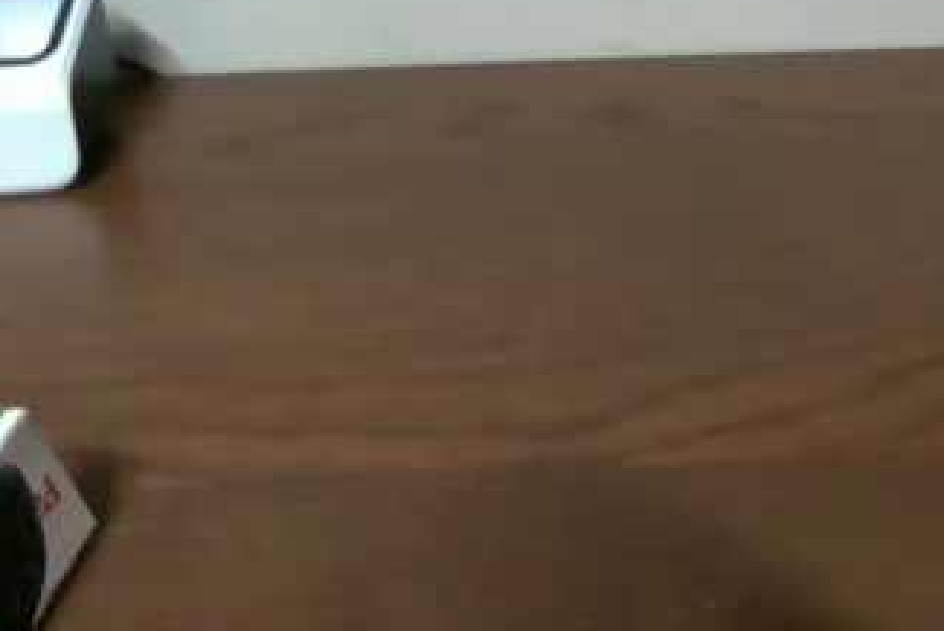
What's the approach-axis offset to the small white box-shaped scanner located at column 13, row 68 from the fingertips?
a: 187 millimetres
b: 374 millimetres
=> b
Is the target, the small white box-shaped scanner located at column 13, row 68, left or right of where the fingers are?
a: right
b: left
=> b
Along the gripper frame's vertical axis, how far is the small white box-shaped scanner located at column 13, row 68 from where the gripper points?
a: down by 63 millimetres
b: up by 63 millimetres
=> a
